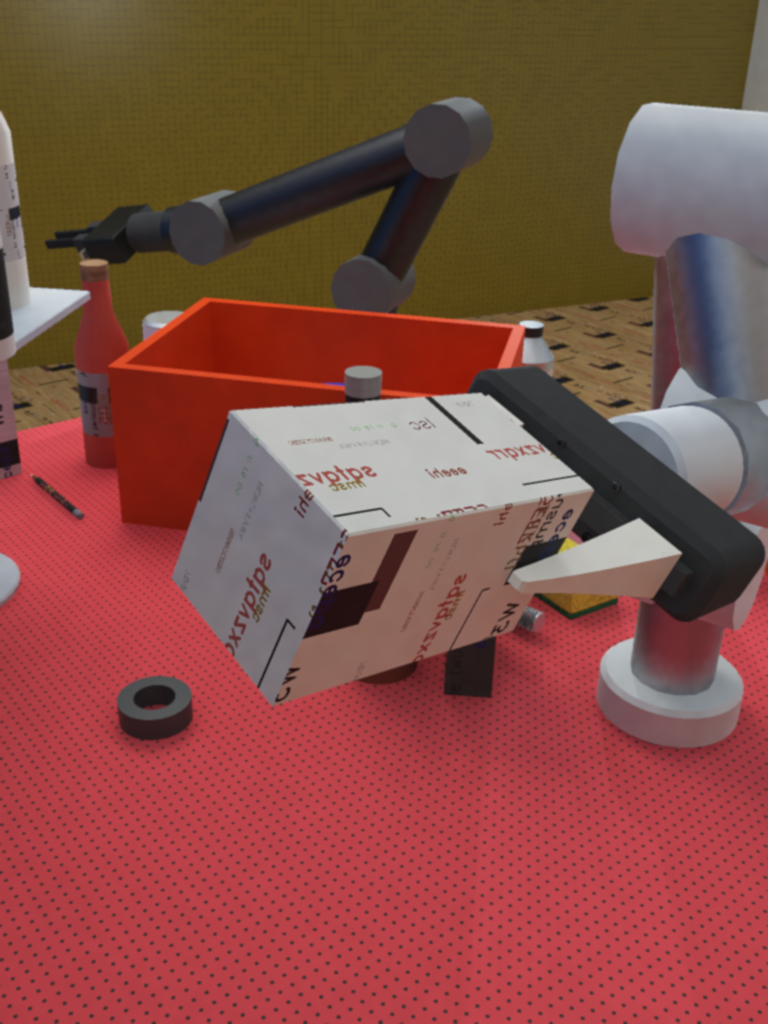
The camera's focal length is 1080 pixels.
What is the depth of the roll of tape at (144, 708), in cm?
80.3
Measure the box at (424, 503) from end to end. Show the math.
True size ~ 15.2 cm
Edges: (175, 582), (560, 461)
Size in the image = sqrt((560 - 175)**2 + (582 - 461)**2) = 404 px
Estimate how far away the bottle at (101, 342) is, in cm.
122.5
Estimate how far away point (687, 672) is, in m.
0.812
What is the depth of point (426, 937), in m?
0.652
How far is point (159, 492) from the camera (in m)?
1.100
